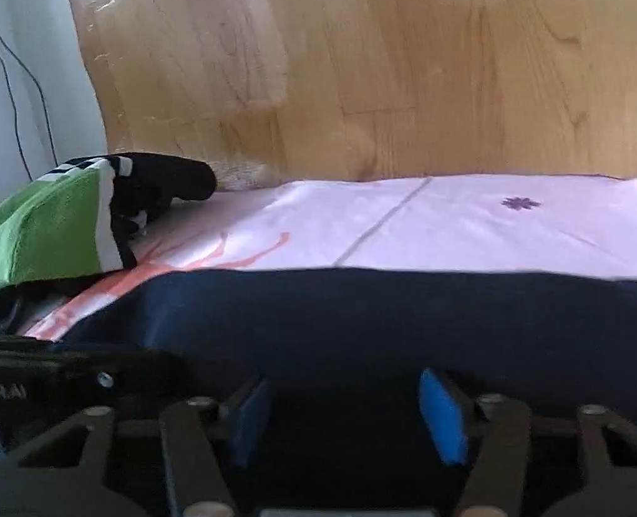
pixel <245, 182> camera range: 24 inches
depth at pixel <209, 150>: 24 inches
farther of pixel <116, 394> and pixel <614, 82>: pixel <614, 82>
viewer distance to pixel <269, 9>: 18 inches
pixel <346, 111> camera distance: 19 inches
